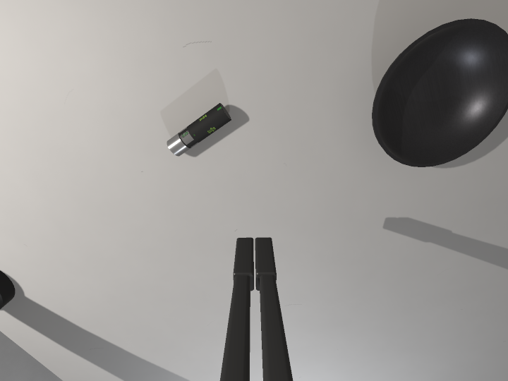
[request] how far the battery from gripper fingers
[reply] 12.3 centimetres
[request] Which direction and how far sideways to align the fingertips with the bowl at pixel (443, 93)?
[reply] Right by 17.7 centimetres
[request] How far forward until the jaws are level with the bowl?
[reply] 11.0 centimetres
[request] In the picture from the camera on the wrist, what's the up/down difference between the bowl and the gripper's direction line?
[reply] Up by 8.6 centimetres
